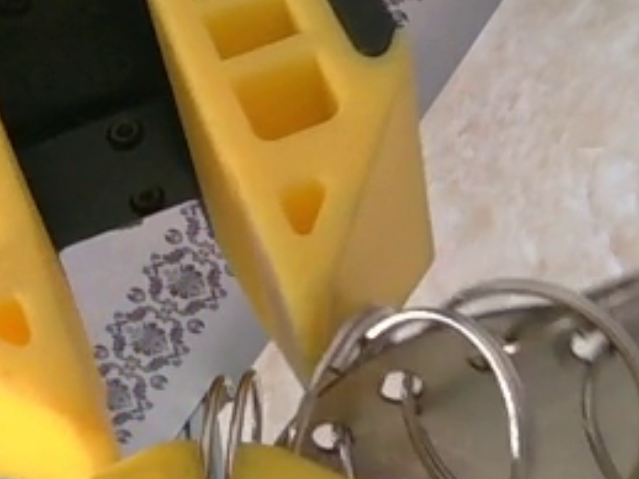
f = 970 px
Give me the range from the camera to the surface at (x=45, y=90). About 15.5 centimeters from the camera.
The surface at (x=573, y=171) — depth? The camera is 51.6 centimeters from the surface at (x=573, y=171).
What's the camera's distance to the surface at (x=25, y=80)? Somewhere near 15.2 centimeters.
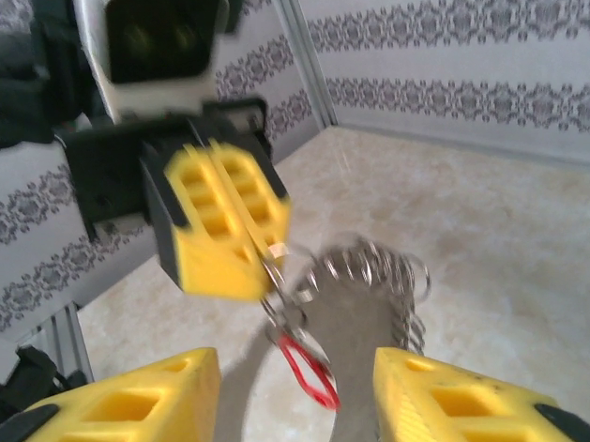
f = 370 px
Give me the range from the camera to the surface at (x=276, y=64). About 85.7 centimeters from the camera.
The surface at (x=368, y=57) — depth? The camera is 75.8 centimeters from the surface at (x=368, y=57).
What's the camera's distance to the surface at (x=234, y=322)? Somewhere near 54.4 centimeters.
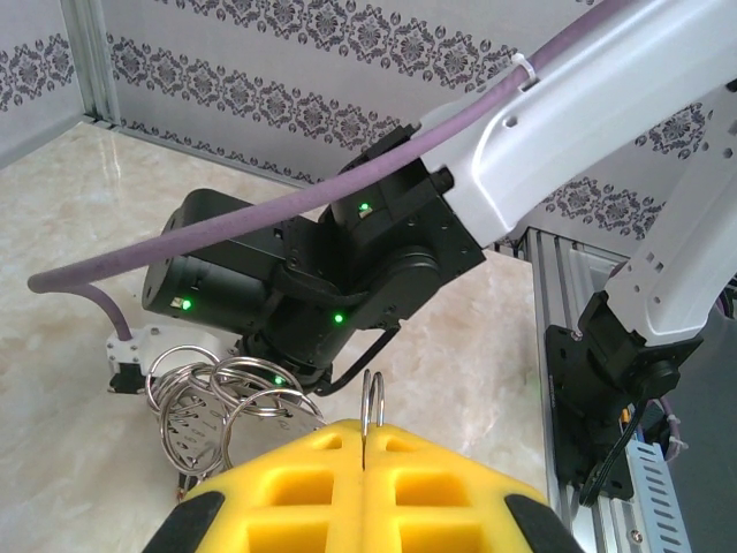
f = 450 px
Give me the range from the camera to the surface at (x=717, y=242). About 30.1 centimeters from the camera.
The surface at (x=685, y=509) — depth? The camera is 42.2 centimeters from the surface at (x=685, y=509).
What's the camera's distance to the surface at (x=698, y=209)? Somewhere near 30.2 centimeters.
